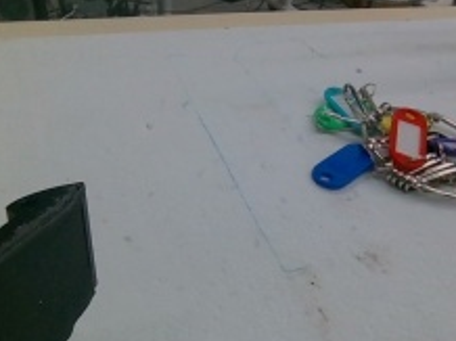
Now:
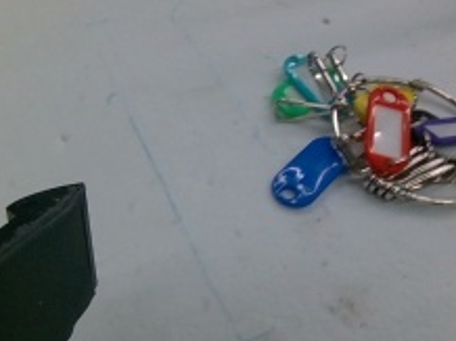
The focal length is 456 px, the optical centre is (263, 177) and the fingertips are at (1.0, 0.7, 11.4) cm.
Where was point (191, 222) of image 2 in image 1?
[246, 189]
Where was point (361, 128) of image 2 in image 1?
[386, 136]
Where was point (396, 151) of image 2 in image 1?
[414, 152]
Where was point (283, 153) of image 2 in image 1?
[321, 152]
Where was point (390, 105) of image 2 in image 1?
[410, 121]
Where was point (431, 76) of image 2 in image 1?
[446, 112]
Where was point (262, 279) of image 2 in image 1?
[302, 232]
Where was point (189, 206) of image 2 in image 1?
[245, 178]
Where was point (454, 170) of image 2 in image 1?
out of view
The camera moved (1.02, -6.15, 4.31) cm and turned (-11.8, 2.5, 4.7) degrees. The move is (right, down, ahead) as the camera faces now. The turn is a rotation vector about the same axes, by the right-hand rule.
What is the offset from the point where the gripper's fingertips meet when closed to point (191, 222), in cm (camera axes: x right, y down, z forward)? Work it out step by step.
Match in image 1: (246, 189)
Lens distortion: small
Corrected for the turn = (246, 189) rotated by (11.8, -2.5, -4.7) degrees = (223, 96)
Shift in y = 96 - 222 = -126 px
Pixels from centre = 96 - 177 = -81 px
Depth = (focal length * move down - pixels from centre * move ahead) / shift = (456 * (-6.15) - (-81) * 4.31) / (-126) = (-2804.4 - (-349.11)) / (-126) = -2455.29 / (-126) = 19.5 cm
Right of the camera = (x - centre x) * depth / focal length = (191 - 263) * 19.5 / 456 = -3.1 cm
Down from the camera = (y - centre y) * depth / focal length = (222 - 177) * 19.5 / 456 = 1.9 cm
From the fingertips = (right, down, depth) - fingertips = (-3.1, 1.9, 19.5) - (1.0, 0.7, 11.4) = (-4.1, 1.2, 8.1) cm
Between the fingers? no
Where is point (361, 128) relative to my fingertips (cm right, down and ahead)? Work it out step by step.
Match in image 1: (386, 136)
Lens distortion: small
Corrected for the turn = (386, 136) rotated by (11.8, -2.5, -4.7) degrees = (362, 30)
Shift in y = 30 - 128 = -98 px
Pixels from centre = 30 - 177 = -147 px
Depth = (focal length * move down - pixels from centre * move ahead) / shift = (456 * (-6.15) - (-147) * 4.31) / (-98) = (-2804.4 - (-633.57)) / (-98) = -2170.83 / (-98) = 22.2 cm
Right of the camera = (x - centre x) * depth / focal length = (361 - 263) * 22.2 / 456 = 4.8 cm
Down from the camera = (y - centre y) * depth / focal length = (128 - 177) * 22.2 / 456 = -2.4 cm
From the fingertips = (right, down, depth) - fingertips = (4.8, -2.4, 22.2) - (1.0, 0.7, 11.4) = (3.8, -3.1, 10.8) cm
Between the fingers? no
